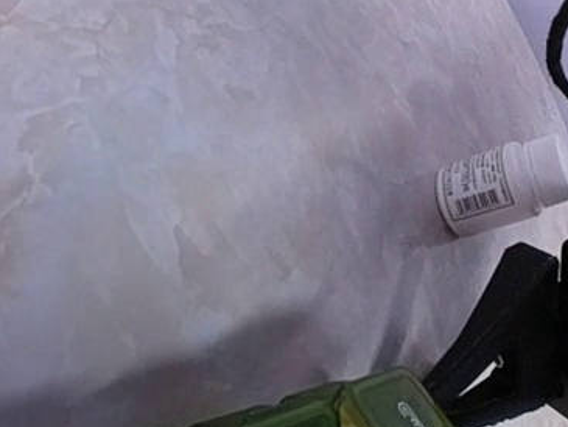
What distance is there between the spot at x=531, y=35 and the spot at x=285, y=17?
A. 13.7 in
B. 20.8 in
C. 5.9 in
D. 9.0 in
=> B.
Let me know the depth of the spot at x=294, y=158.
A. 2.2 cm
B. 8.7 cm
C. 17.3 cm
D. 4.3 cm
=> C.
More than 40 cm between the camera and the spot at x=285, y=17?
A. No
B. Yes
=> A.
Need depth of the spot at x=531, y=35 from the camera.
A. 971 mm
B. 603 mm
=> B.
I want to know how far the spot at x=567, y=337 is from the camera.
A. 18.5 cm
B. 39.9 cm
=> A.
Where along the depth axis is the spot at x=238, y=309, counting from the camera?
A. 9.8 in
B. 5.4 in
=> B.
